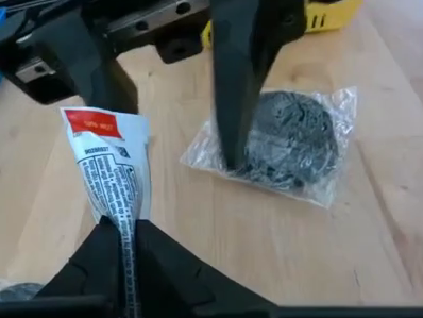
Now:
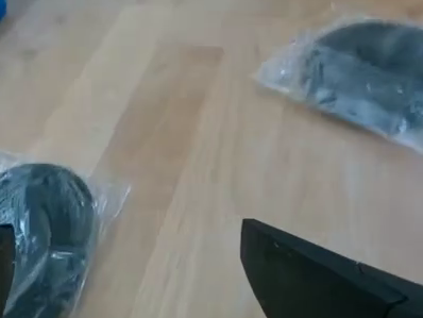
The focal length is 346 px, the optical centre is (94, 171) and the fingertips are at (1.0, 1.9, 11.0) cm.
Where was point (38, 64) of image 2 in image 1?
[2, 182]
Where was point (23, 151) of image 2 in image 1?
[4, 274]
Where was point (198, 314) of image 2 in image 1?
out of view
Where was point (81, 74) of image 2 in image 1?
[40, 186]
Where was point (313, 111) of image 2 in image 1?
[235, 183]
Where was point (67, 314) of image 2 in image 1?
out of view
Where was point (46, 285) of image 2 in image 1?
out of view
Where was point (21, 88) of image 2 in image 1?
out of view
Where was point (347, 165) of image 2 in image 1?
[269, 228]
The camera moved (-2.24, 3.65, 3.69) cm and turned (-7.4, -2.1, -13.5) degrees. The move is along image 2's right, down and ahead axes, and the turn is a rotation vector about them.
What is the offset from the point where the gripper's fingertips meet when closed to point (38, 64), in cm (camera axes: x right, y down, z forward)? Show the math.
Same point in image 1: (2, 182)
Lens distortion: small
Without the rotation = (2, 182) rotated by (7.4, 2.1, 13.5) degrees = (20, 117)
Disparity in y = 117 - 64 = 53 px
Pixels from centre = 117 - 171 = -54 px
Depth = (focal length * move down - pixels from centre * move ahead) / disparity = (346 * 3.65 - (-54) * 3.69) / 53 = (1262.9 - (-199.26)) / 53 = 1462.16 / 53 = 27.6 cm
Right of the camera = (x - centre x) * depth / focal length = (38 - 94) * 27.6 / 346 = -4.5 cm
Down from the camera = (y - centre y) * depth / focal length = (64 - 171) * 27.6 / 346 = -8.5 cm
Offset = (right, down, depth) - fingertips = (-4.5, -8.5, 27.6) - (1.0, 1.9, 11.0) = (-5.5, -10.4, 16.6) cm
Would closing now pinch that exact spot? no
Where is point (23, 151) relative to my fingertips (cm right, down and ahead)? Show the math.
Same point in image 1: (4, 274)
Lens distortion: small
Without the rotation = (4, 274) rotated by (7.4, 2.1, 13.5) degrees = (4, 205)
Disparity in y = 205 - 151 = 54 px
Pixels from centre = 205 - 171 = 34 px
Depth = (focal length * move down - pixels from centre * move ahead) / disparity = (346 * 3.65 - 34 * 3.69) / 54 = (1262.9 - 125.46) / 54 = 1137.44 / 54 = 21.1 cm
Right of the camera = (x - centre x) * depth / focal length = (23 - 94) * 21.1 / 346 = -4.3 cm
Down from the camera = (y - centre y) * depth / focal length = (151 - 171) * 21.1 / 346 = -1.2 cm
Offset = (right, down, depth) - fingertips = (-4.3, -1.2, 21.1) - (1.0, 1.9, 11.0) = (-5.3, -3.1, 10.1) cm
Would closing now pinch that exact spot? no
